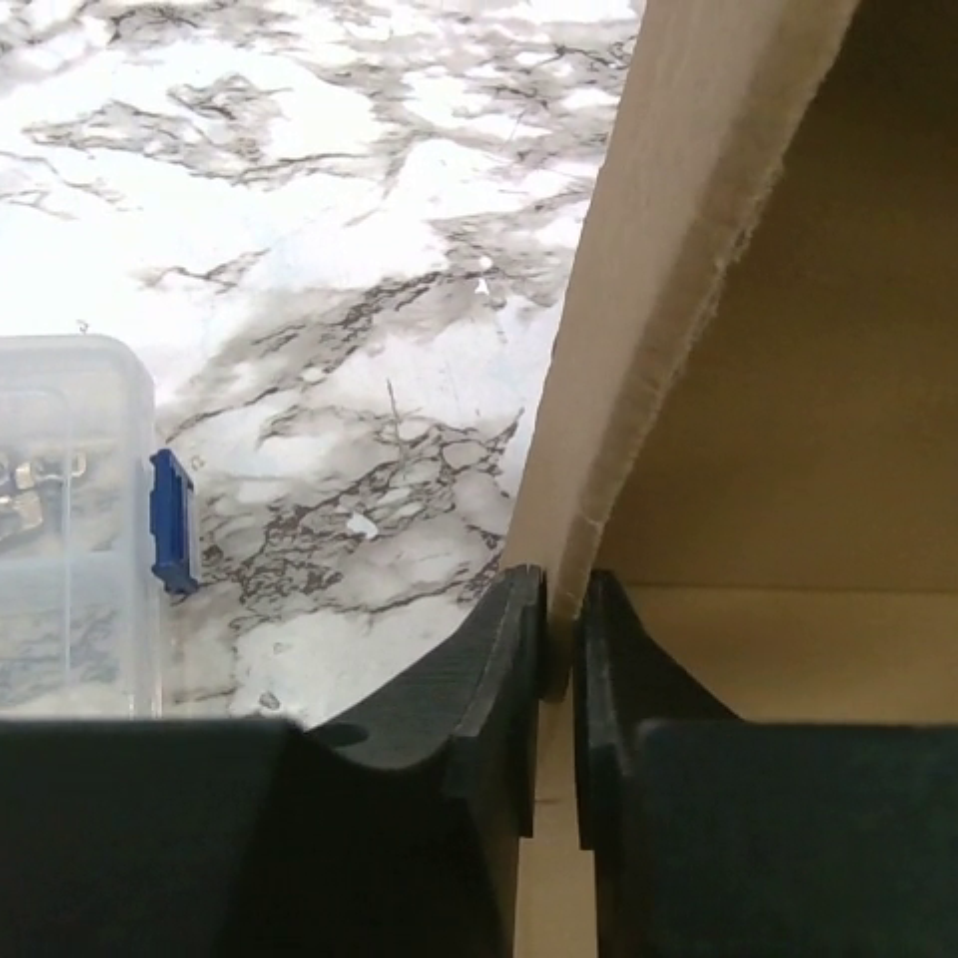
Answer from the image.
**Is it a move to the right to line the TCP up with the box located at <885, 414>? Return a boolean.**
true

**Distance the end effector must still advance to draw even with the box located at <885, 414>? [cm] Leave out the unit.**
5.3

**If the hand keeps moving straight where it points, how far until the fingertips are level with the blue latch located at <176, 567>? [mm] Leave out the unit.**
22

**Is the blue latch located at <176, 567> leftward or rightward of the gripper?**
left

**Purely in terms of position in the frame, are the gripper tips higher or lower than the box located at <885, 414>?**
lower

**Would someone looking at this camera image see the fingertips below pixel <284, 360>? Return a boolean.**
true

